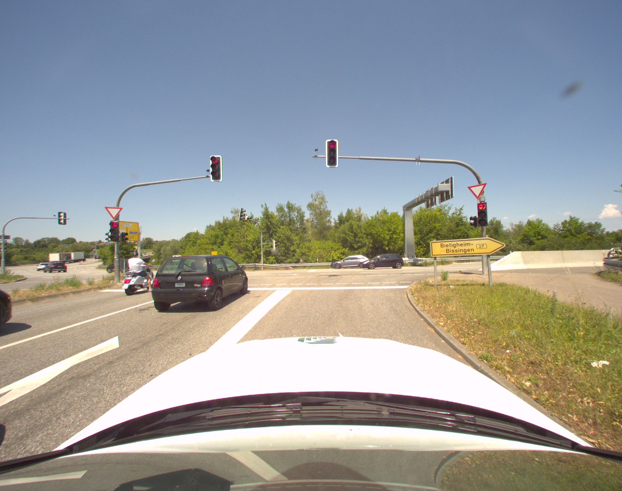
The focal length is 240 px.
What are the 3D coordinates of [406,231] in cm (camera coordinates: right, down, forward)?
(1274, -178, 3179)

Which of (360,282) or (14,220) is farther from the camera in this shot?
(14,220)

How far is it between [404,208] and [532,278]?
23.7 metres

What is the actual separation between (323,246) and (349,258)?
9816 mm

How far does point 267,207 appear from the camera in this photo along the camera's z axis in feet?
125

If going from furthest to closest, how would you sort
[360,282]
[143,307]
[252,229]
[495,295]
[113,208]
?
[252,229] → [113,208] → [360,282] → [143,307] → [495,295]

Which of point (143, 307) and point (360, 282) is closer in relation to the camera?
point (143, 307)

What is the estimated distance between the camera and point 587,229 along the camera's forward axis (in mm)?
74114

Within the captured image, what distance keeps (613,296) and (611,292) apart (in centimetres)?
79

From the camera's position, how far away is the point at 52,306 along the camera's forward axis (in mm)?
7103

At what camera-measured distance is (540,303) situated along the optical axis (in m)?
4.55

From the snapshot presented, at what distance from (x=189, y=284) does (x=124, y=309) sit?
213 cm

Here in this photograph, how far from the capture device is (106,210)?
1377cm

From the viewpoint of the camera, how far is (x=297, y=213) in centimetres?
4307

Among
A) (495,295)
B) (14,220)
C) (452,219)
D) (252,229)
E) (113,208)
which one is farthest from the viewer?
(252,229)

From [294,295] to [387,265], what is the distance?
16737 millimetres

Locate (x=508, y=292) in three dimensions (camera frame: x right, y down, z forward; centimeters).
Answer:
(500, 117, 597)

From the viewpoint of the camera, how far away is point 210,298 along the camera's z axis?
19.6 ft

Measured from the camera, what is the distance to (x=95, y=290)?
10.1 metres

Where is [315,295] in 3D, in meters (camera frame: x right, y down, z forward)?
(0.14, 1.59, 7.62)

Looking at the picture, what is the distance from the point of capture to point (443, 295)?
598cm

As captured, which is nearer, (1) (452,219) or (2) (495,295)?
(2) (495,295)

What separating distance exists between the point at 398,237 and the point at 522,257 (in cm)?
1757
